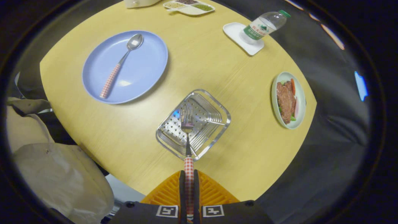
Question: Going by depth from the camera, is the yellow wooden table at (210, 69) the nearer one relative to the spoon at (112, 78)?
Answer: No.

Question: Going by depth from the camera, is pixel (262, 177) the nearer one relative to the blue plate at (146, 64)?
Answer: No.

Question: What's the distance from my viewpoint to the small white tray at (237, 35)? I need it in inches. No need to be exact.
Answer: About 12 in.

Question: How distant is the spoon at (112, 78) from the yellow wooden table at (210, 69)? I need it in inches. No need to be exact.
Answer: About 9 in.

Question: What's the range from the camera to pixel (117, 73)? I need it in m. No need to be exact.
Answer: About 0.24 m.

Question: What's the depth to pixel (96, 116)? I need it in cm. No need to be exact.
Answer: About 23 cm.

